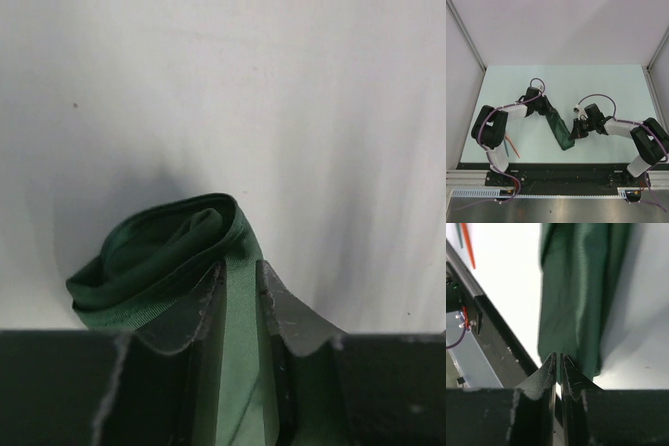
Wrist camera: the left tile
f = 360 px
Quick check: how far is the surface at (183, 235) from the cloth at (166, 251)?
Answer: 10 mm
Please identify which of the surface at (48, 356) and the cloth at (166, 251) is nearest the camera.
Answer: the surface at (48, 356)
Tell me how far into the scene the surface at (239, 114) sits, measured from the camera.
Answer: 172 mm
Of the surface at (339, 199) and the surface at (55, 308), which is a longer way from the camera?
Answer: the surface at (339, 199)
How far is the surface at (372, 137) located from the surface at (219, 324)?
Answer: 196 mm
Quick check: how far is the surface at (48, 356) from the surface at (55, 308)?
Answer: 122 mm
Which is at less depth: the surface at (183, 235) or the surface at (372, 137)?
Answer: the surface at (183, 235)
